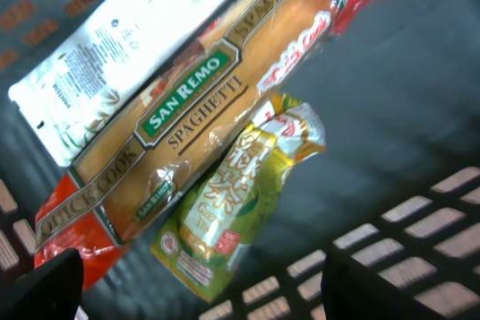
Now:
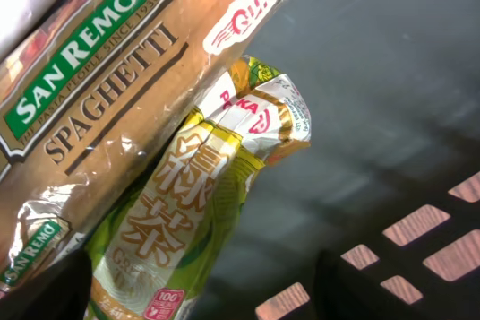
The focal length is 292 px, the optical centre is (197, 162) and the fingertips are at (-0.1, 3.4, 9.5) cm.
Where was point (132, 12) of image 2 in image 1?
[217, 69]
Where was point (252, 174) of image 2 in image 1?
[286, 169]
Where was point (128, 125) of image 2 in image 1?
[214, 128]
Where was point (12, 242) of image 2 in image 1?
[144, 193]
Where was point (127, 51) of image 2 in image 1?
[215, 89]
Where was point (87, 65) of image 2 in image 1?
[191, 97]
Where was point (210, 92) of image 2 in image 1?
[259, 112]
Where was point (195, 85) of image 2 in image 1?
[251, 107]
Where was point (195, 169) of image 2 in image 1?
[250, 154]
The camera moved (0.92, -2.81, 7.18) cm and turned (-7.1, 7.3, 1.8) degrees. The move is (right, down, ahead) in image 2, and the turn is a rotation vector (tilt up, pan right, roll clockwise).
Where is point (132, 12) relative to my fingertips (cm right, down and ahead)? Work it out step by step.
Match in image 1: (217, 69)
Lens distortion: small
Corrected for the turn = (217, 69) rotated by (7.1, -7.3, -1.8) degrees = (176, 27)
Parallax in x = 176 − 132 = 44 px
Pixels from centre = 176 − 197 = -21 px
Depth = (focal length × move right − pixels from centre × move ahead) / parallax = (292 × 0.92 − (-21) × 7.18) / 44 = (268.64 − (-150.78)) / 44 = 419.42 / 44 = 9.5 cm
Right of the camera = (x − centre x) × depth / focal length = (132 − 197) × 9.5 / 292 = -2.1 cm
Down from the camera = (y − centre y) × depth / focal length = (12 − 162) × 9.5 / 292 = -4.9 cm
Offset = (right, down, depth) − fingertips = (-2.1, -4.9, 9.5) − (-0.1, 3.4, 9.5) = (-2.0, -8.3, 0.0) cm
Is that point where the fingertips would close? no
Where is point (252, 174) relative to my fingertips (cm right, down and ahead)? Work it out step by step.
Match in image 1: (286, 169)
Lens distortion: small
Corrected for the turn = (286, 169) rotated by (7.1, -7.3, -1.8) degrees = (247, 131)
Parallax in y = 131 − 174 = -43 px
Pixels from centre = 131 − 162 = -31 px
Depth = (focal length × move down − pixels from centre × move ahead) / parallax = (292 × (-2.81) − (-31) × 7.18) / (-43) = (-820.52 − (-222.58)) / (-43) = -597.94 / (-43) = 13.9 cm
Right of the camera = (x − centre x) × depth / focal length = (252 − 197) × 13.9 / 292 = 2.6 cm
Down from the camera = (y − centre y) × depth / focal length = (174 − 162) × 13.9 / 292 = 0.6 cm
Offset = (right, down, depth) − fingertips = (2.6, 0.6, 13.9) − (-0.1, 3.4, 9.5) = (2.7, -2.8, 4.4) cm
Is that point where the fingertips would close? no
